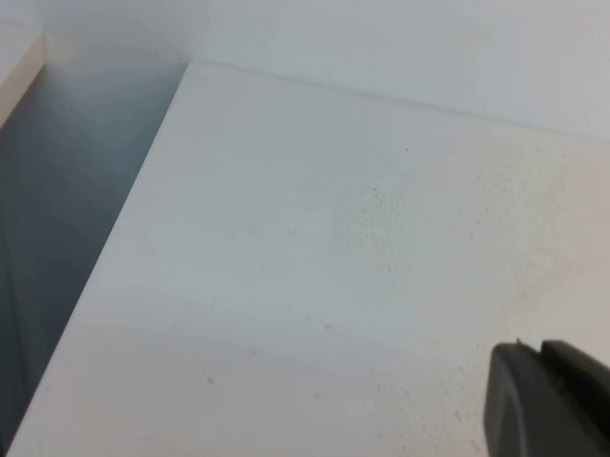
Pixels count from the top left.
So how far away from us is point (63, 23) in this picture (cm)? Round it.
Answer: Roughly 56 centimeters.
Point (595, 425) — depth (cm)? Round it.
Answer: Roughly 9 centimeters.
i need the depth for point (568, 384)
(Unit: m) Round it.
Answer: Roughly 0.10 meters.
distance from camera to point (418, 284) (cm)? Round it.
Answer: Roughly 43 centimeters.
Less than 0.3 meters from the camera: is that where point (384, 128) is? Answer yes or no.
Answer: No.
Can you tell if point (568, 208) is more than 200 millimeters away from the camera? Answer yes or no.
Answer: Yes.
